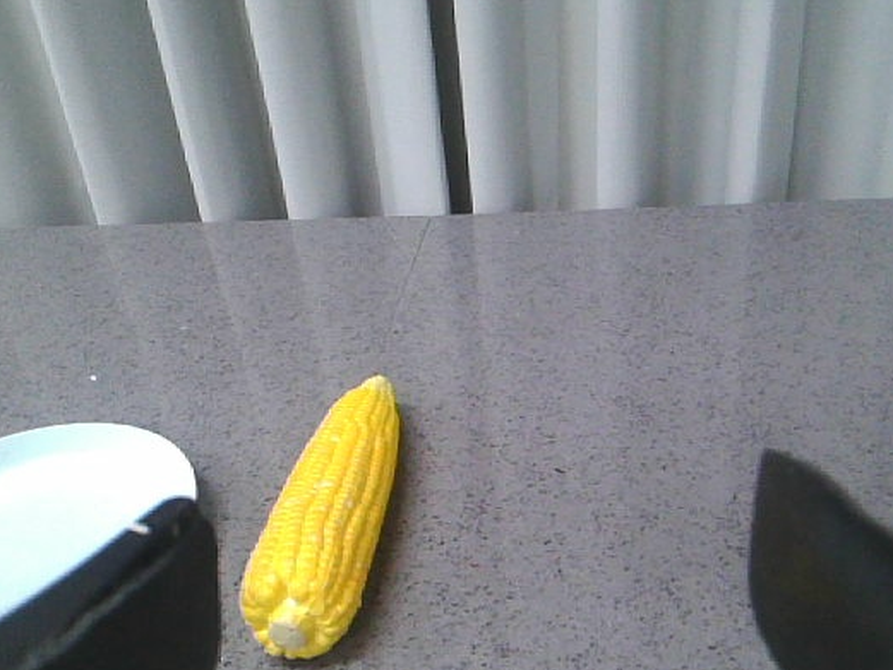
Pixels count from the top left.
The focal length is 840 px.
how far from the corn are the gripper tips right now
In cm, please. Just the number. 24.8
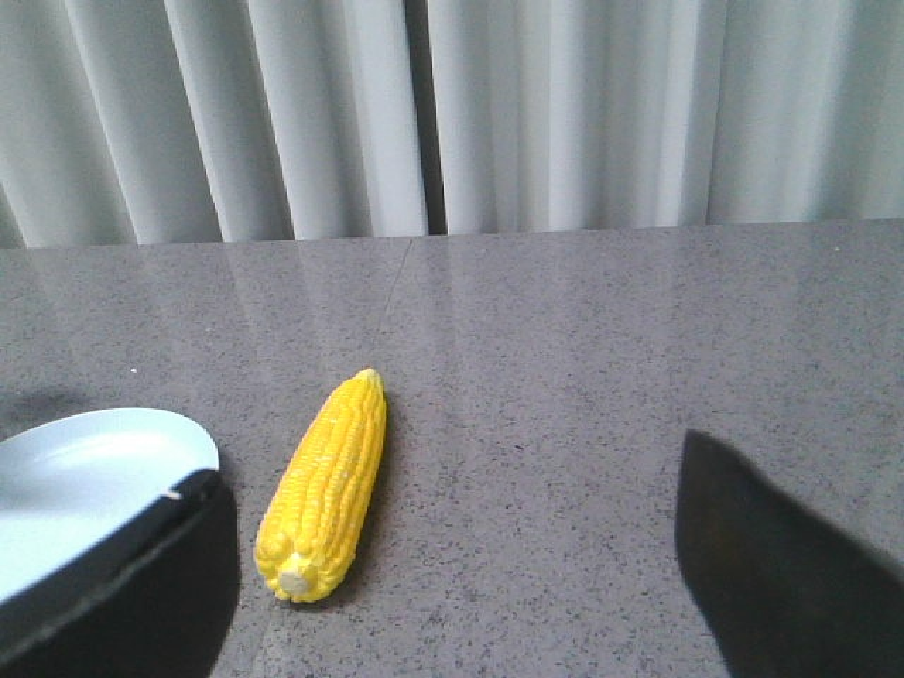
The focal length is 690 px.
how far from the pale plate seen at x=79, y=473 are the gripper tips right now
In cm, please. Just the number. 42.5
